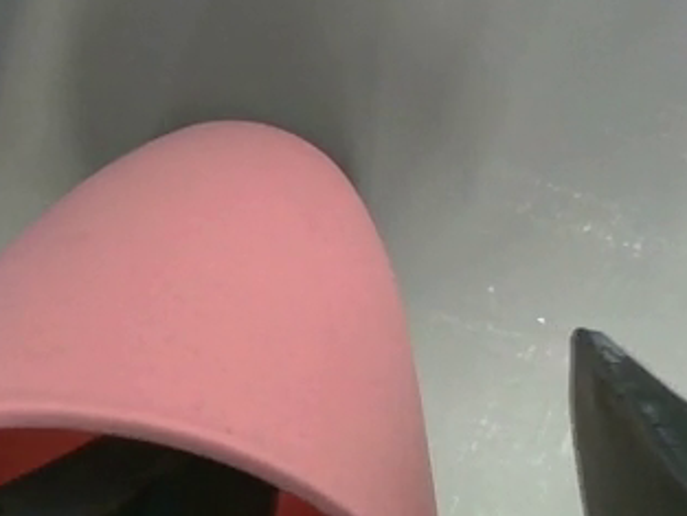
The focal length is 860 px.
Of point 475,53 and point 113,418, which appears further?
point 475,53

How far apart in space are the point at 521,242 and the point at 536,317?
0.019 metres

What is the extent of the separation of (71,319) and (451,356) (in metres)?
0.121

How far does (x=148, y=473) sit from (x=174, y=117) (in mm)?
101

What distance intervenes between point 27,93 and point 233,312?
100 millimetres

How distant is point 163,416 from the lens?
3.08 inches

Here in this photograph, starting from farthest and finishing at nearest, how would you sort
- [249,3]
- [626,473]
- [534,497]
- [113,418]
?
[534,497] → [249,3] → [626,473] → [113,418]

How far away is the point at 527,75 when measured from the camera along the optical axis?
0.551ft

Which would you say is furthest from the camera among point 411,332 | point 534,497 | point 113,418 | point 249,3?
point 534,497

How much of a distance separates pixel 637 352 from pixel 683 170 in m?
0.045

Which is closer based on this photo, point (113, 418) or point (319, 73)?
point (113, 418)

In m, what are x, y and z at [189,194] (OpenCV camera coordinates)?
(-0.021, -0.009, 0.124)

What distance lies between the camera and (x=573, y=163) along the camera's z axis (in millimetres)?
176

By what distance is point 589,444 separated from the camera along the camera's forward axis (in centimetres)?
12.6

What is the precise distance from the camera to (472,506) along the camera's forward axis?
0.217 m

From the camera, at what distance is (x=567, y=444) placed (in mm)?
208

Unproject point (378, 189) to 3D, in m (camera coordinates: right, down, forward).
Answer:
(0.008, -0.014, 0.180)

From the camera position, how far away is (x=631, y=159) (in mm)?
175

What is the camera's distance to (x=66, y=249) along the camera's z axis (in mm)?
107

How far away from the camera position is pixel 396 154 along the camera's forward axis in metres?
0.176

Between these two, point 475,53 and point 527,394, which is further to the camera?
point 527,394

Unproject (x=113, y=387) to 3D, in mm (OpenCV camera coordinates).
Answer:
(-21, 12, 80)

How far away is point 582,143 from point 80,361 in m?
0.122
